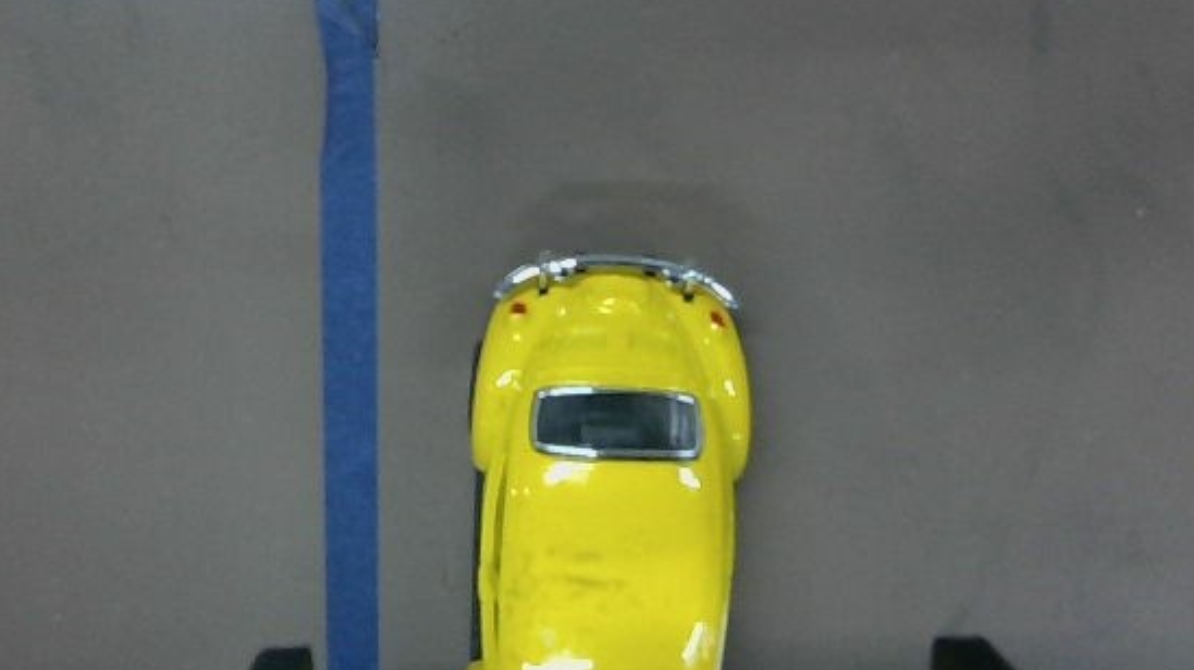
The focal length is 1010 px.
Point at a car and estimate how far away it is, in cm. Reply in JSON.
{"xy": [612, 381], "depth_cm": 16.1}
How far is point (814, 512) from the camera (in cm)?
19.0
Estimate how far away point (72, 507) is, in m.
0.193
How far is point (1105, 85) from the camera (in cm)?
17.5
